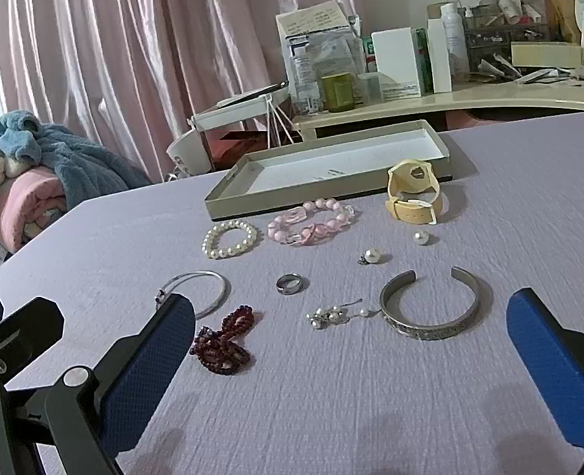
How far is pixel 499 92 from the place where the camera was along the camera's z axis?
2.472ft

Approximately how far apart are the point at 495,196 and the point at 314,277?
0.193m

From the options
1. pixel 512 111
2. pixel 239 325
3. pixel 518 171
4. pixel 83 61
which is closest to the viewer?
pixel 239 325

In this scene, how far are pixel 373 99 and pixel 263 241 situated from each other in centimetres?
69.0

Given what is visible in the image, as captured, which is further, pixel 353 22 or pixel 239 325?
pixel 353 22

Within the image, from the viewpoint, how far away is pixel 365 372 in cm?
20.5

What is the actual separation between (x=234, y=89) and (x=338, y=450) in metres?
1.245

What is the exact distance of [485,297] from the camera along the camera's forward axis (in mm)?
222

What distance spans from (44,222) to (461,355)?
46.71 inches

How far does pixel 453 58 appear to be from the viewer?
0.941 metres

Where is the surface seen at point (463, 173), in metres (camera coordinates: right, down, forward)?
(0.194, -0.070, 0.391)

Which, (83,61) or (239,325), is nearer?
(239,325)

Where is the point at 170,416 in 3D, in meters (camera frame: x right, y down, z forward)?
(-0.080, 0.114, 0.211)

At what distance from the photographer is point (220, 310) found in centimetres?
29.9

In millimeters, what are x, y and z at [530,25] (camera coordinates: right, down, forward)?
(736, -658, 867)

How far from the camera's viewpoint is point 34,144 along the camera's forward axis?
1.001 metres

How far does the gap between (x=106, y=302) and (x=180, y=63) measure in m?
1.053

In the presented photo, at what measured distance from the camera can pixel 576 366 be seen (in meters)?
0.062

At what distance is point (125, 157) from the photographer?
4.580 feet

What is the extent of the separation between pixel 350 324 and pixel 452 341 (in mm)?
69

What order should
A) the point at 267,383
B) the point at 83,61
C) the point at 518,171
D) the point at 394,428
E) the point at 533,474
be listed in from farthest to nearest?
1. the point at 83,61
2. the point at 518,171
3. the point at 267,383
4. the point at 394,428
5. the point at 533,474

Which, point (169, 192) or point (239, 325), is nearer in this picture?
point (239, 325)

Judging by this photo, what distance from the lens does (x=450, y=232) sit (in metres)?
0.299
